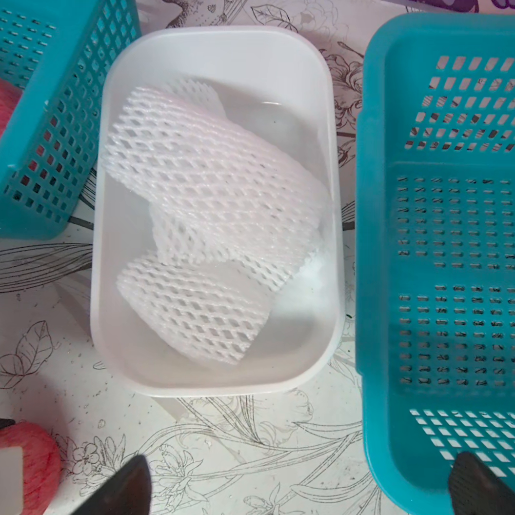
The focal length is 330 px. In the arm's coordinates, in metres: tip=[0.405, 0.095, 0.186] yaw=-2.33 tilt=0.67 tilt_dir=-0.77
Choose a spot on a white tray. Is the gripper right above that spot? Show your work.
White tray: pixel (214, 35)
Where the gripper would land: (300, 402)
Offset right in the picture ≈ -0.066 m
Offset up in the picture ≈ 0.247 m
Picture right, in the arm's axes = (cos(yaw), sin(yaw)) = (cos(-2.33), sin(-2.33)) = (-0.688, -0.725)
Picture up, in the arm's axes = (-sin(yaw), cos(yaw)) = (0.725, -0.688)
Move = offset right · picture right + offset up · picture up = -0.066 · (-0.688, -0.725) + 0.247 · (0.725, -0.688) = (0.224, -0.122) m
New position = tip + move = (0.405, 0.095) + (0.224, -0.122) = (0.629, -0.027) m
Length of the move = √(0.224² + (-0.122)²) = 0.255 m
Lined up (within 0.02 m)? 0.255 ≥ 0.02, so no
